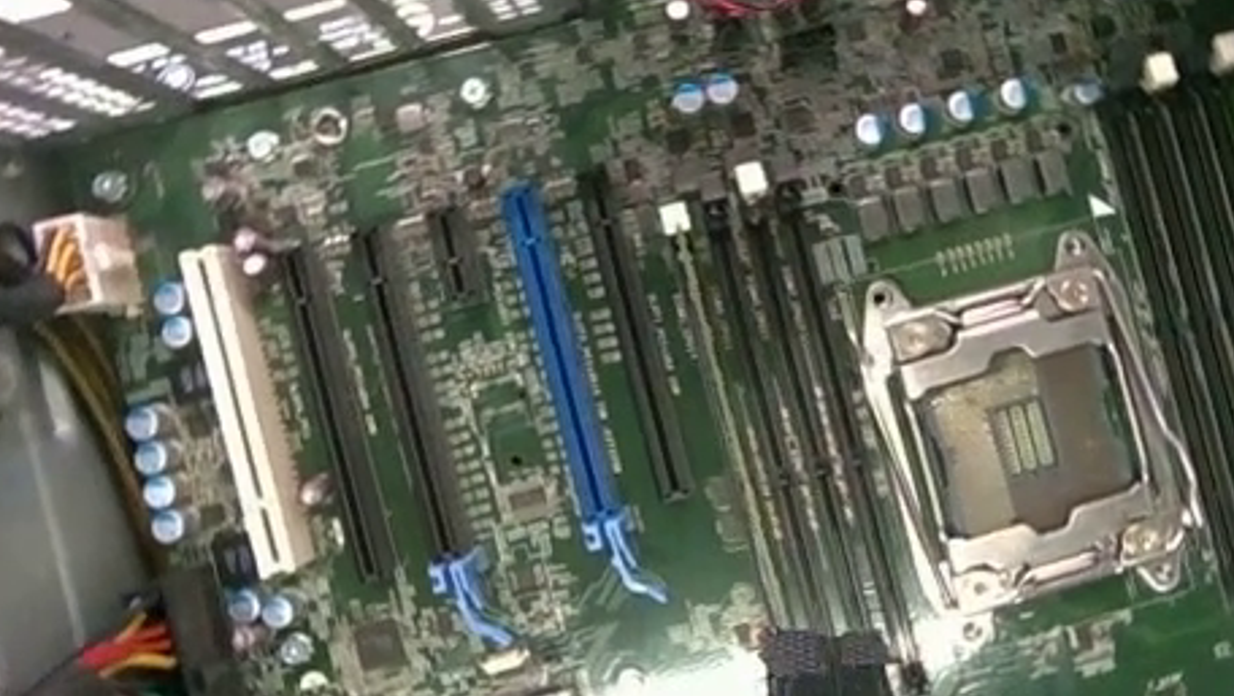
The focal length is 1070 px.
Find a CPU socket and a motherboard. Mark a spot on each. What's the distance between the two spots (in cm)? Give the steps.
CPU socket: at (1037, 459), depth ≈ 29.3 cm
Motherboard: at (634, 339), depth ≈ 28.2 cm
Gap in the image plane ≈ 11.4 cm
Depth gap = 29.3 − 28.2 = 1.1 cm
Total distance = √(gap in the image plane² + depth gap²) = √(11.4² + 1.1²) = 11.5 cm
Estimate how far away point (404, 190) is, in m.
0.289
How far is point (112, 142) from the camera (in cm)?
28.5
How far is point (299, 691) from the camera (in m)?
0.282
